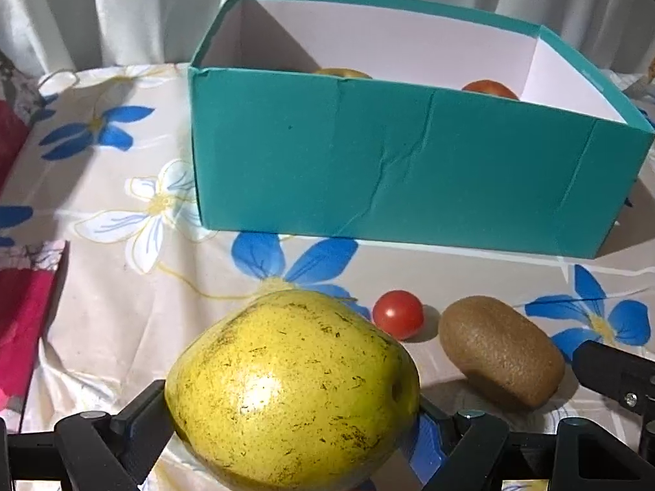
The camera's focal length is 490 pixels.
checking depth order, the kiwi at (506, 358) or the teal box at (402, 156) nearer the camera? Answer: the kiwi
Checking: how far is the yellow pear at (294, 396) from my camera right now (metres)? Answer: 0.103 m
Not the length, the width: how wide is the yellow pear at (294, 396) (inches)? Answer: 2.1 in
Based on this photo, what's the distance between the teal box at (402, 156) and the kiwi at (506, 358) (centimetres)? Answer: 12.2 cm
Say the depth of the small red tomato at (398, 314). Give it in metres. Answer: 0.243 m
